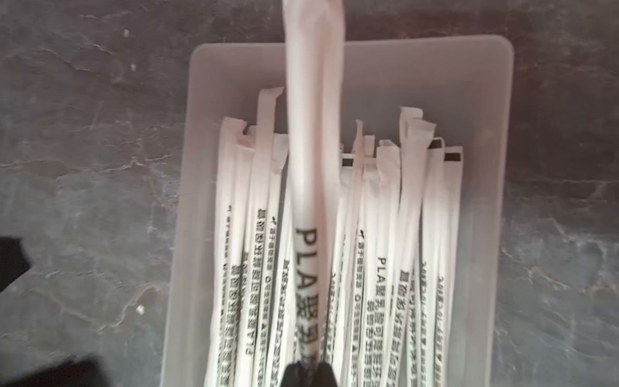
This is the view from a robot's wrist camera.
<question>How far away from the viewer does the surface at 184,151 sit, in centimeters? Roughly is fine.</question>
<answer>27 centimeters</answer>
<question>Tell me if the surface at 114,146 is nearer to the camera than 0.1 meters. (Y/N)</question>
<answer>N</answer>
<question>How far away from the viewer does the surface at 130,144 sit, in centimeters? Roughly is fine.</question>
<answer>29 centimeters</answer>
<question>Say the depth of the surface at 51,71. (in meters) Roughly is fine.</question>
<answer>0.32 meters</answer>
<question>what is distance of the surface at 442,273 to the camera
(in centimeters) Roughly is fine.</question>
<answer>21 centimeters</answer>
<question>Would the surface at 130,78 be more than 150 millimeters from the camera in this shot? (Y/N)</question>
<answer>Y</answer>
